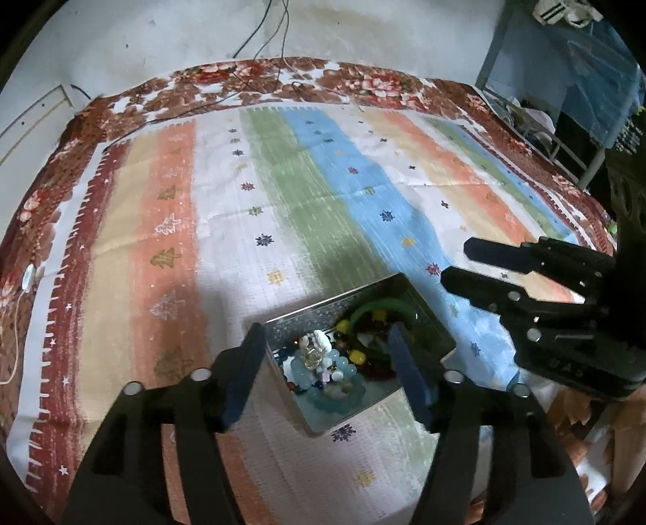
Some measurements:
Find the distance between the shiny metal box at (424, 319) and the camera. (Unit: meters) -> That's 0.214 meters.
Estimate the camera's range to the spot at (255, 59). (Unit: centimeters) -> 70.9 centimeters.
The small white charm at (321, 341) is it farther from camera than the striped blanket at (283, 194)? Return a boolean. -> false
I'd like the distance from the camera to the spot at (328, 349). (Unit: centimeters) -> 21.5 centimeters.
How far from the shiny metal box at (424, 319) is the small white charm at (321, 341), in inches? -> It's about 3.8 inches.
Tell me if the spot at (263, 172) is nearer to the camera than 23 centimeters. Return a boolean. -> false
